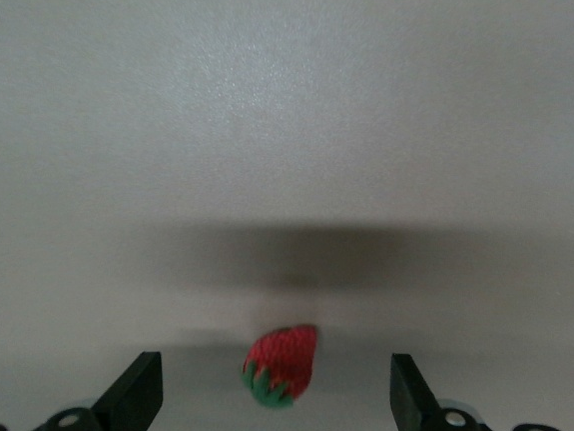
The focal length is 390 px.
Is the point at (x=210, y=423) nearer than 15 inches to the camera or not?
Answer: Yes
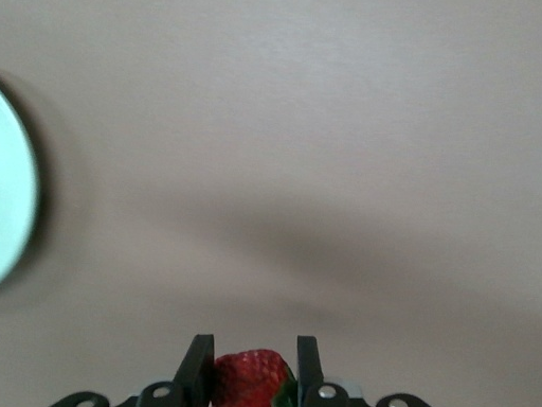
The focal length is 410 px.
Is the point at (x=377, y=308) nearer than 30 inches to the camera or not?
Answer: Yes
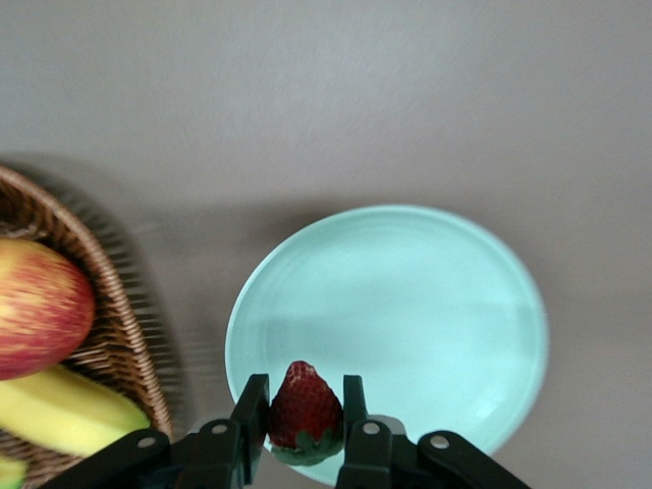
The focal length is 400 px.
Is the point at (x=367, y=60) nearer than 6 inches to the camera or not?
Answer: No
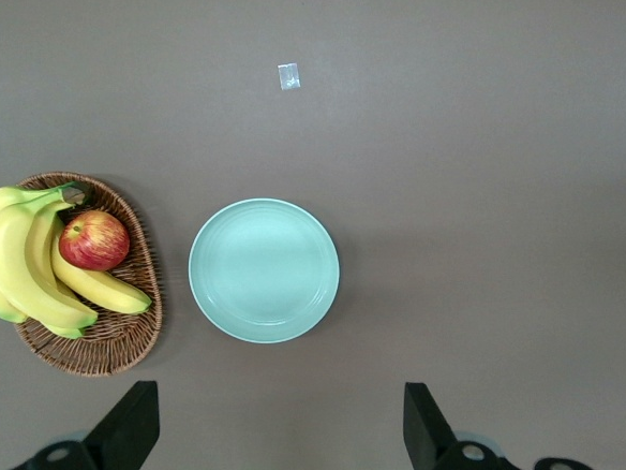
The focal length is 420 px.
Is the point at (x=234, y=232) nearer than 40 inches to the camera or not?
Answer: Yes
